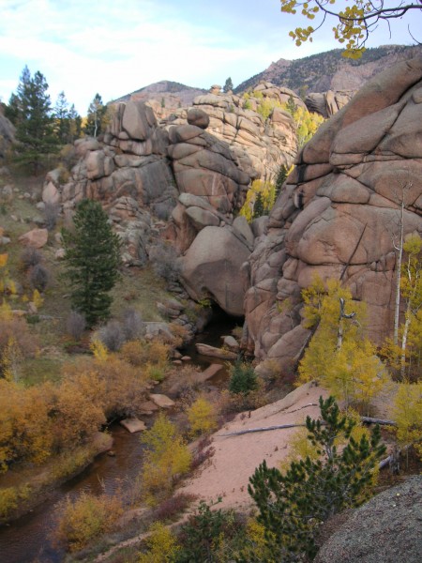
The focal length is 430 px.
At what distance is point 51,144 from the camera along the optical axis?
2079 inches

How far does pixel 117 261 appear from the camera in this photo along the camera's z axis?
3662 cm

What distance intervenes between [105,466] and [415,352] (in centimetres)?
1704

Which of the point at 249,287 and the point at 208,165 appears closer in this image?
the point at 249,287

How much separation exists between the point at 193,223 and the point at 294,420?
113 feet

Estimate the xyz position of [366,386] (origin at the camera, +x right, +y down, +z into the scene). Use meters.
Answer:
(5.77, 3.89, 16.14)

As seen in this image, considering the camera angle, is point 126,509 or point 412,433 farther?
point 126,509

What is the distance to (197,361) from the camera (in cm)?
3781

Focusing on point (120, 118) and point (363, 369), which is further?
point (120, 118)

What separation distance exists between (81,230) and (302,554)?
3001 centimetres

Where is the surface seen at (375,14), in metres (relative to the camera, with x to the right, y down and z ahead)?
(1.62, -2.62, 4.27)

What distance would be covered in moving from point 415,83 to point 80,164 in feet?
129

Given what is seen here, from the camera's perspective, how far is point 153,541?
13.0 metres

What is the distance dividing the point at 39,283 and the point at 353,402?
1176 inches

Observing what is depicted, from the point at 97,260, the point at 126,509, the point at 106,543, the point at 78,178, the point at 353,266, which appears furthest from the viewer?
the point at 78,178

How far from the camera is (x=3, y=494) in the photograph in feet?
60.5

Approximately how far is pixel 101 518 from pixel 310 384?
12.3m

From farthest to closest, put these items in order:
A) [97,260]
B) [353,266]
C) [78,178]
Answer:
[78,178], [97,260], [353,266]

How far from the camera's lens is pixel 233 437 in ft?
70.8

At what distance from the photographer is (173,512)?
1539 centimetres

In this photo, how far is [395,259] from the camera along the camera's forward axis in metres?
26.1

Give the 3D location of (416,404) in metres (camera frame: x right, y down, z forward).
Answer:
(5.90, 3.53, 12.44)

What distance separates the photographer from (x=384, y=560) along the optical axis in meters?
5.38
